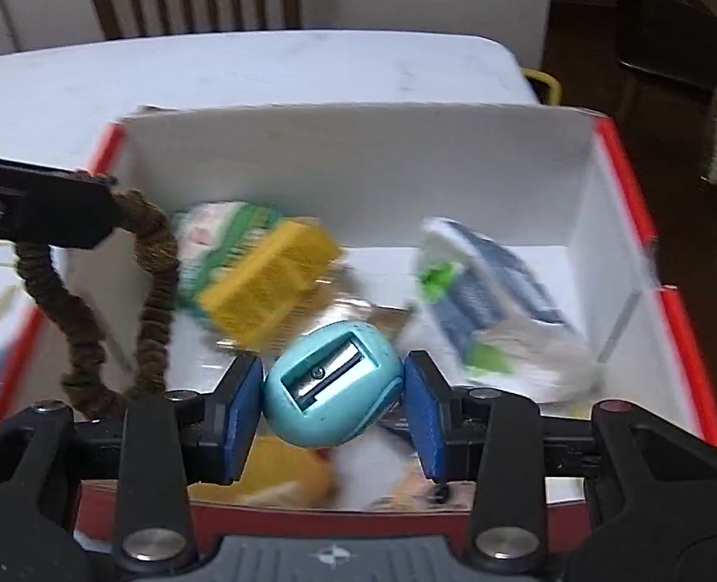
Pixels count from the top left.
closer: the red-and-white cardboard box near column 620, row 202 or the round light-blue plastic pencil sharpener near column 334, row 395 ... the round light-blue plastic pencil sharpener
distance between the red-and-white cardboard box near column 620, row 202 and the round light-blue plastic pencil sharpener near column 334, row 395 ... 21 cm
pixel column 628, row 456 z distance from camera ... 8 cm
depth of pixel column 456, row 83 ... 51 cm
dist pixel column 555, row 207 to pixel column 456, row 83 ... 20 cm
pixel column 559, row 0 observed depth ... 221 cm
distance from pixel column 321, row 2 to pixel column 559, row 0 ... 149 cm
